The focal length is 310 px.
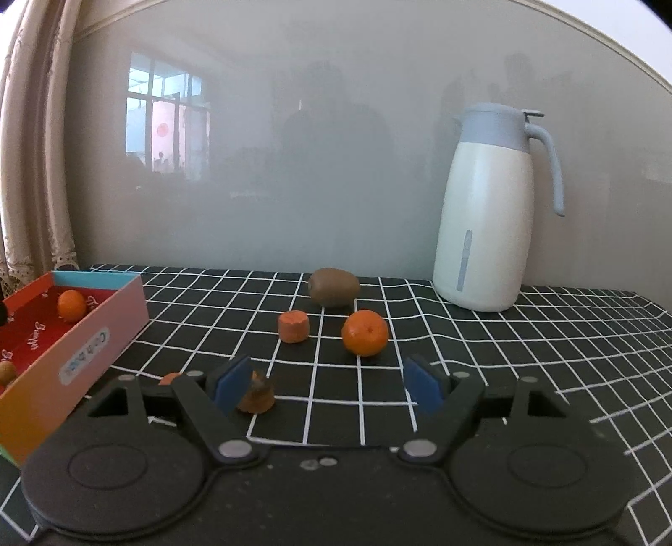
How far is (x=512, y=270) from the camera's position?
0.348 m

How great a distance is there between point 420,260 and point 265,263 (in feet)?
0.816

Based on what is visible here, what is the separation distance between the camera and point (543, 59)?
335 millimetres

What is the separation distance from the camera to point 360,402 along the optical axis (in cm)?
23.0

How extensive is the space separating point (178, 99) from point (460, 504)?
1.919ft

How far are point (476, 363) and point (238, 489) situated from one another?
280mm

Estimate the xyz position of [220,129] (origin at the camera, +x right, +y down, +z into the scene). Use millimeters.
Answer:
(-174, -250, 434)

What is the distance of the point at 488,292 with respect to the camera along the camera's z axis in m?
0.357

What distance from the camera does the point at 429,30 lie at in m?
0.350

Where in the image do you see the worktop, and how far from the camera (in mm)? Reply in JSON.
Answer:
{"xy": [524, 343], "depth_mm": 303}

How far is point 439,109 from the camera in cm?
40.0

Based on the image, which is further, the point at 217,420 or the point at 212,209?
the point at 212,209

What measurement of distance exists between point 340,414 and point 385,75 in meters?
0.450

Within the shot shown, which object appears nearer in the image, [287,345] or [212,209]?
[287,345]

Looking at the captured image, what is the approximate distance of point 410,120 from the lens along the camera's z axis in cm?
41.1

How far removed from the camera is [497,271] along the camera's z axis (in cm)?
34.6

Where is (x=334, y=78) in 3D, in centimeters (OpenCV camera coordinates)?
(0.6, -31.2, 39.7)

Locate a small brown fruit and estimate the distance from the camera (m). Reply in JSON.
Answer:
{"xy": [257, 397], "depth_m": 0.208}
